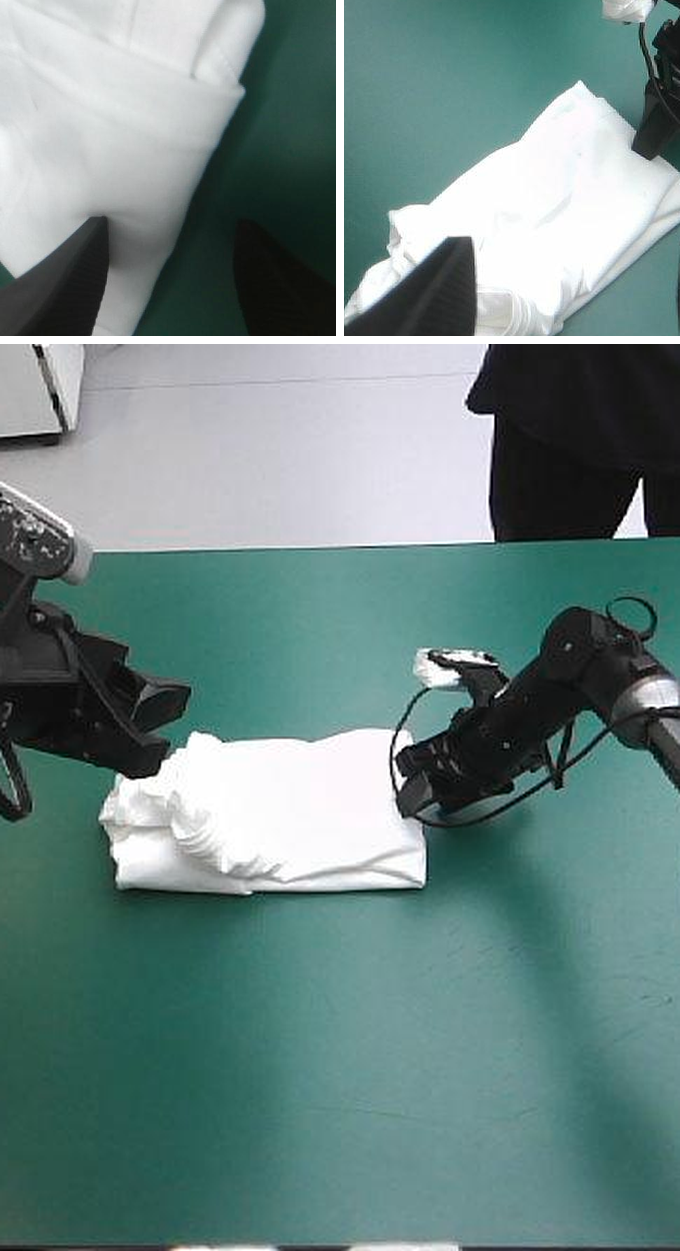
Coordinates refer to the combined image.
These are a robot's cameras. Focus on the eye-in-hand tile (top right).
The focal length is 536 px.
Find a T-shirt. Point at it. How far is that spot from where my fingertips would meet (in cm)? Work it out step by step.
Where the fingertips would meet: pixel (583, 273), depth ≈ 12.0 cm
T-shirt: pixel (548, 202), depth ≈ 47.4 cm
Forward = object depth - fingertip depth = 47.4 - 12.0 = 35.4 cm
Right of the fingertips ≈ -2.6 cm
Down from the fingertips ≈ 3.1 cm
Distance = sqrt(forward^2 + right^2 + down^2) = sqrt(35.4^2 + (-2.6)^2 + 3.1^2) = 35.6 cm
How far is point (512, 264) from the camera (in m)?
0.439
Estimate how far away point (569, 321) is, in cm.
43.2
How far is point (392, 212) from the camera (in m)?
0.445
